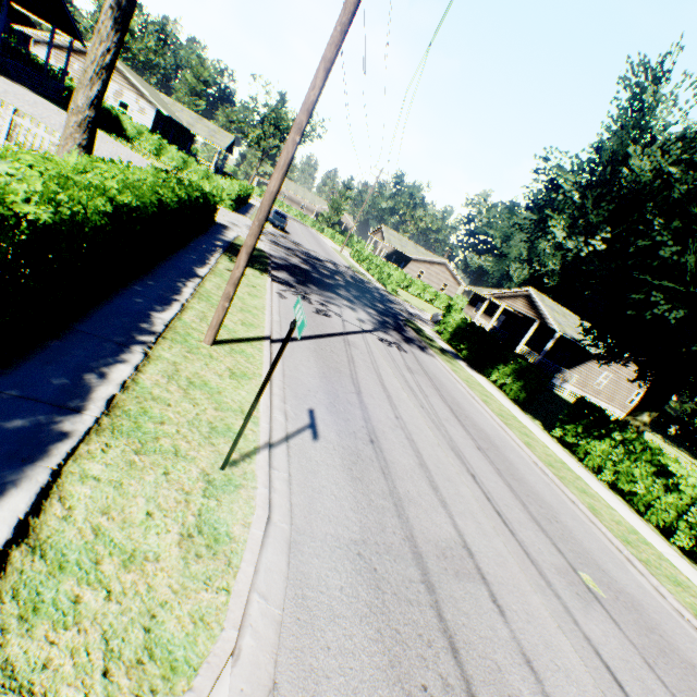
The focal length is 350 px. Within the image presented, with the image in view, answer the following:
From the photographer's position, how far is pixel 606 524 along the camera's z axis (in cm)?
893

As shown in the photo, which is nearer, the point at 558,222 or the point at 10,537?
the point at 10,537

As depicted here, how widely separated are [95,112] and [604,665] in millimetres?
14991

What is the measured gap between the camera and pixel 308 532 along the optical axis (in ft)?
14.0

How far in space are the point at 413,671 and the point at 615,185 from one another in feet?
45.7

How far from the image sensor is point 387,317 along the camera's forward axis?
21.1m

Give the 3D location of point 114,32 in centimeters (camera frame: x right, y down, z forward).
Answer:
(-563, -762, 840)

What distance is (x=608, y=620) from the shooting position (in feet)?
18.5

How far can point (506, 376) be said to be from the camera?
18.0m

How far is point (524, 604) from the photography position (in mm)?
4977

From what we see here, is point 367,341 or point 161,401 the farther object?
point 367,341

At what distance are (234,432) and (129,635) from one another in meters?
2.62

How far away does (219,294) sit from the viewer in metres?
9.74

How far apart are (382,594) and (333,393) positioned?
448 cm

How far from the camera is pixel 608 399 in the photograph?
32.3 meters

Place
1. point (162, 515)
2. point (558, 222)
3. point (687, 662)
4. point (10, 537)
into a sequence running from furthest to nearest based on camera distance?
1. point (558, 222)
2. point (687, 662)
3. point (162, 515)
4. point (10, 537)

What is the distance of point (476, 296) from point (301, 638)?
48.2 meters

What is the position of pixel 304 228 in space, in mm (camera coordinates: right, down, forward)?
(-7685, -20967, 60719)

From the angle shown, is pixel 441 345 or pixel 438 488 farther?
pixel 441 345

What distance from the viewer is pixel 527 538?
662cm

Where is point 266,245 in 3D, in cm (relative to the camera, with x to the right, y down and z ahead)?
(-524, -656, 2222)

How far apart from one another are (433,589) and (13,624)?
4096 millimetres

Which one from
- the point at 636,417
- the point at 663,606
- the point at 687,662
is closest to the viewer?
the point at 687,662
